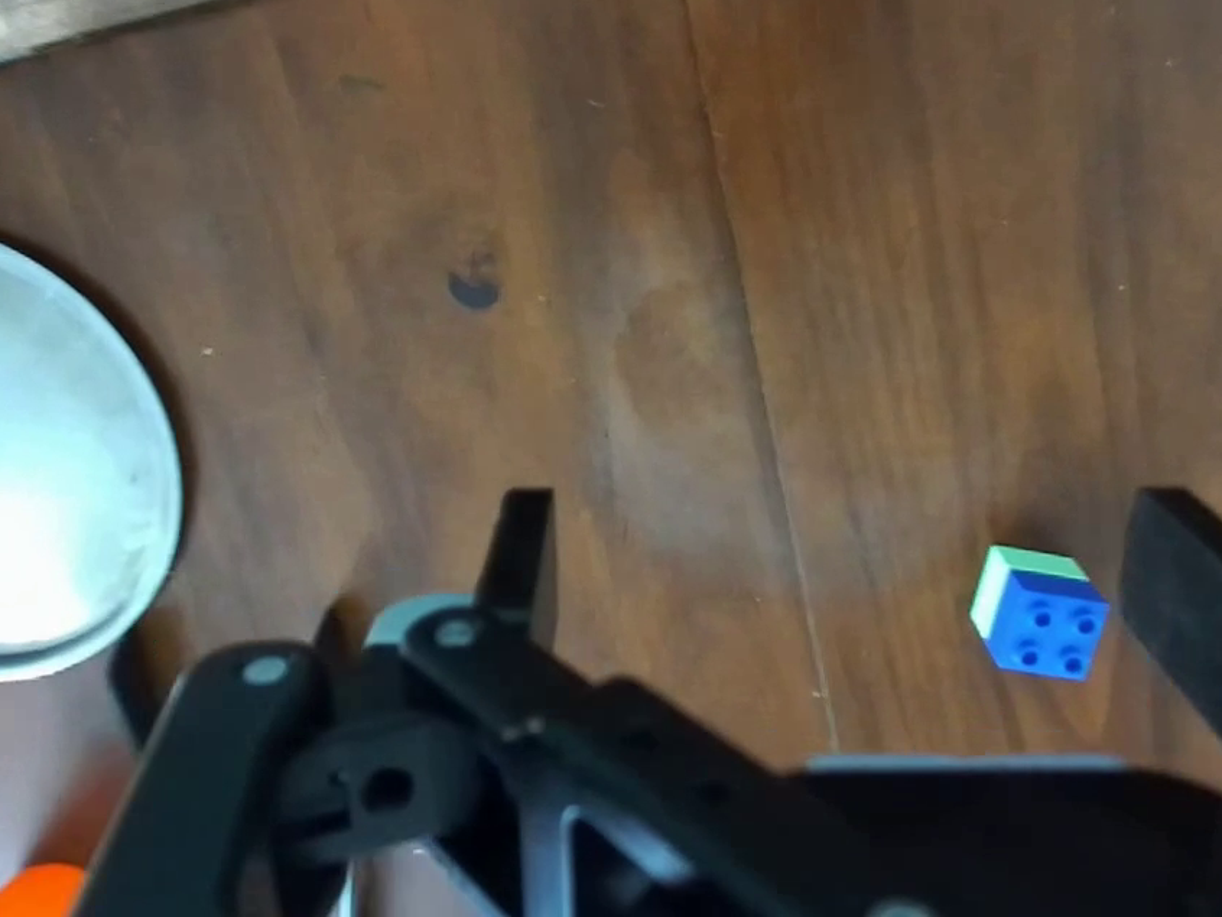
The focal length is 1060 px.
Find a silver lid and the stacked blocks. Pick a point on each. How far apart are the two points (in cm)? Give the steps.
Silver lid: at (33, 455), depth: about 42.3 cm
Stacked blocks: at (1047, 628), depth: about 37.7 cm
Offset in the image plane: about 39.2 cm
Depth offset = 42.3 - 37.7 = 4.6 cm
Straight-line distance = sqrt(offset in the image plane^2 + depth offset^2) = sqrt(39.2^2 + 4.6^2) = 39.5 cm
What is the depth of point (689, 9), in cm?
36.5
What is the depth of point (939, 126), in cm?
37.0
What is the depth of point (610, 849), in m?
0.09
